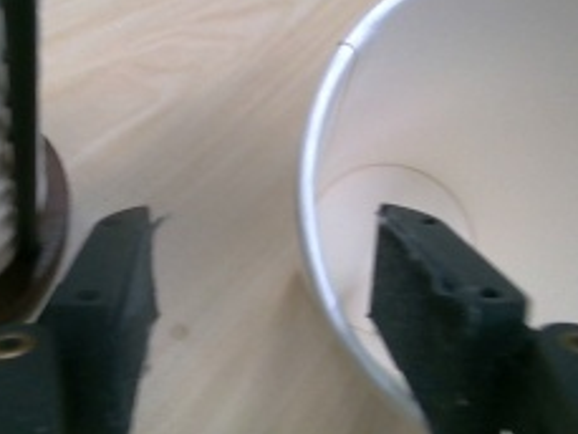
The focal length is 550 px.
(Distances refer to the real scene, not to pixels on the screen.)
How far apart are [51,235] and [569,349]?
15.2 centimetres

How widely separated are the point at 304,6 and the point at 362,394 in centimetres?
22.8

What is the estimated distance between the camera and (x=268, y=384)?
0.185 meters

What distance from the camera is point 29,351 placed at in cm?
6.4

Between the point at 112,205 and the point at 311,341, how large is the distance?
0.090 meters

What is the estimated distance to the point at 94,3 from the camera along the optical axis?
0.868 feet

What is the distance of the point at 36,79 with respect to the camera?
0.349ft

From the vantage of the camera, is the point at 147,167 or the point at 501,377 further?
the point at 147,167

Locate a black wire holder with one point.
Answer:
(13, 74)

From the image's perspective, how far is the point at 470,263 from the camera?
86 mm

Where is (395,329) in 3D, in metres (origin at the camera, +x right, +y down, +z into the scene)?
(0.018, 0.019, 0.097)

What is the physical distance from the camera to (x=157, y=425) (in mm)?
164

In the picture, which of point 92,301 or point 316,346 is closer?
point 92,301

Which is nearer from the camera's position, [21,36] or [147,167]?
[21,36]

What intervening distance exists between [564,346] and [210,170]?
6.91 inches

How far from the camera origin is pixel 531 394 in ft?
0.237

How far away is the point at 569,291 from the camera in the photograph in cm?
19.1

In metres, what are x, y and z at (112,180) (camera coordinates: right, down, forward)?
(-0.070, -0.014, 0.209)
